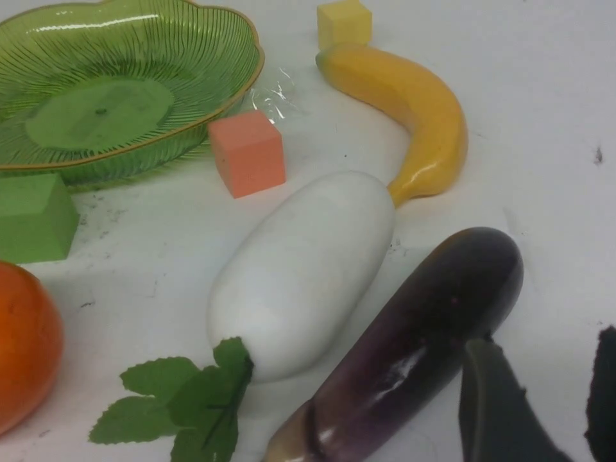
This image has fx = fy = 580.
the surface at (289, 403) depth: 0.25 m
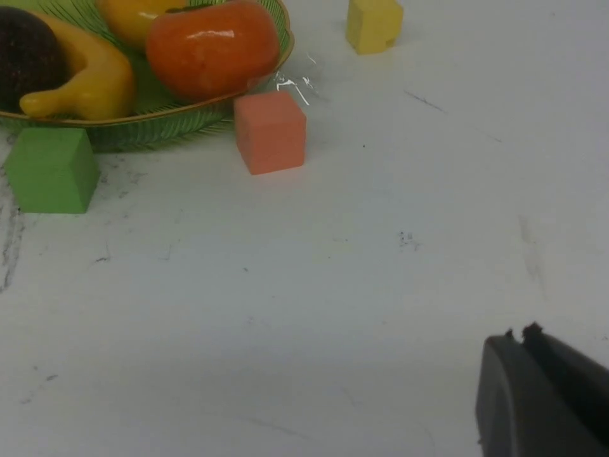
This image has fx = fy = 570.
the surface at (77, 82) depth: 0.34 m
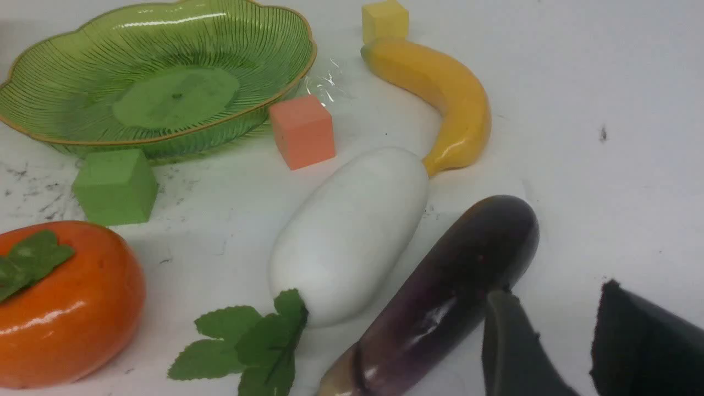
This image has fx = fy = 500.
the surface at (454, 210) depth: 0.32 m
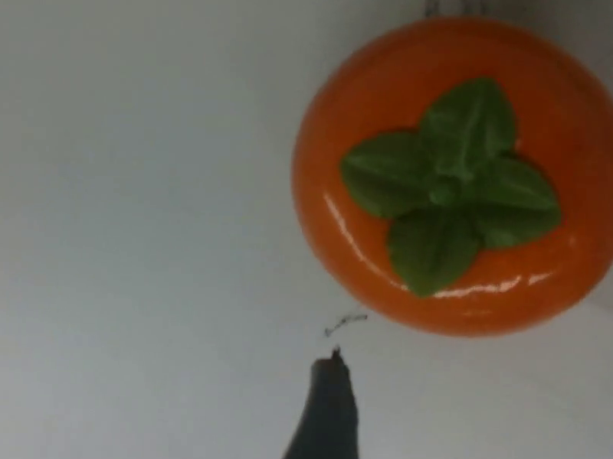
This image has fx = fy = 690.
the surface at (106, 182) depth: 0.26 m
